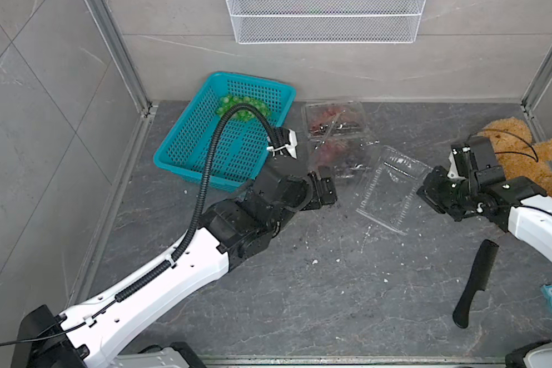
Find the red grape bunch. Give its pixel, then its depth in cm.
(338, 122), 108.4 cm
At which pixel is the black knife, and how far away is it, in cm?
(460, 316), 84.0 cm
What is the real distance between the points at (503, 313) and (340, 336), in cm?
34.7
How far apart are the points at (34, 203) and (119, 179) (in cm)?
30.7
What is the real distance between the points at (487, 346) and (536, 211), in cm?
40.2
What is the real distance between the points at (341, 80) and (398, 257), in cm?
53.5
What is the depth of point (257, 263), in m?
0.918
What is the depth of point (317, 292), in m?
0.876
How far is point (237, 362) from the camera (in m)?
0.808
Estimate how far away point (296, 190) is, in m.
0.572
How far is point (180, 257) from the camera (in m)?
0.490
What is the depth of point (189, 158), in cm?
109.0
